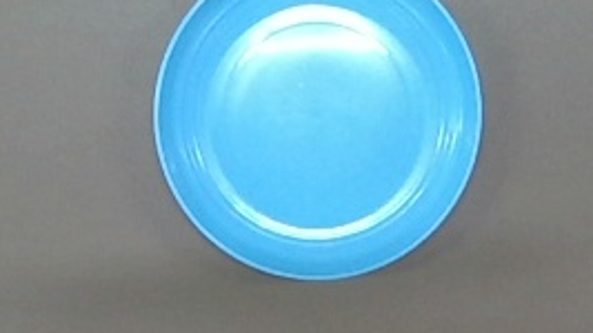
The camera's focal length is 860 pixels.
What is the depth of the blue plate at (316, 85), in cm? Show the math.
Real size ~ 19.6 cm
Edge pixels: (156, 114), (480, 114)
Apparent size = 480 - 156 = 324 px
Distance from the camera = focal length * real size / apparent size = 860 * 19.6 / 324 = 52.0 cm
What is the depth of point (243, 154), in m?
0.541
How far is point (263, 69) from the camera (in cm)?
53.0
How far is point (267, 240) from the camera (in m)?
0.546
